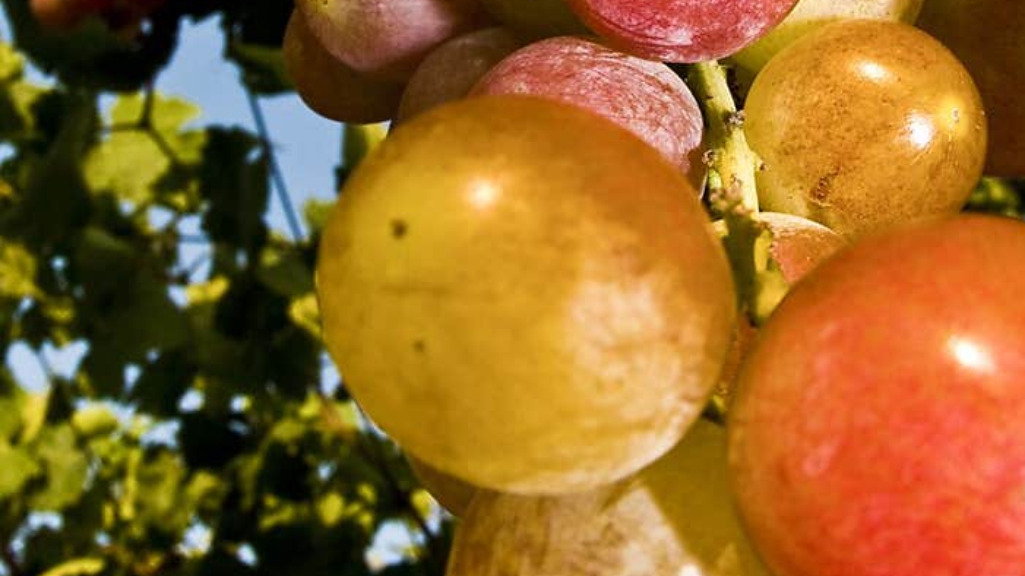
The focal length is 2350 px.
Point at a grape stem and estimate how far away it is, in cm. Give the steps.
Location: (734, 192)
Opposite edges: (704, 59), (763, 320)
Apparent size = √((763 − 704)² + (320 − 59)²) = 268 px
Physical size ≈ 2.2 cm
Depth = focal length × physical size ÷ apparent size = 2350 × 2.2 ÷ 268 = 19.3 cm
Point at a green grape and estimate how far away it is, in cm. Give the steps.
Location: (525, 294)
Opposite edges: (342, 192), (708, 395)
Apparent size = √((708 − 342)² + (395 − 192)²) = 419 px
Physical size ≈ 2.8 cm
Depth = focal length × physical size ÷ apparent size = 2350 × 2.8 ÷ 419 = 15.7 cm
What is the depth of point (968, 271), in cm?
15.3
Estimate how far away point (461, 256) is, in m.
0.152
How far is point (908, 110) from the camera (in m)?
0.194
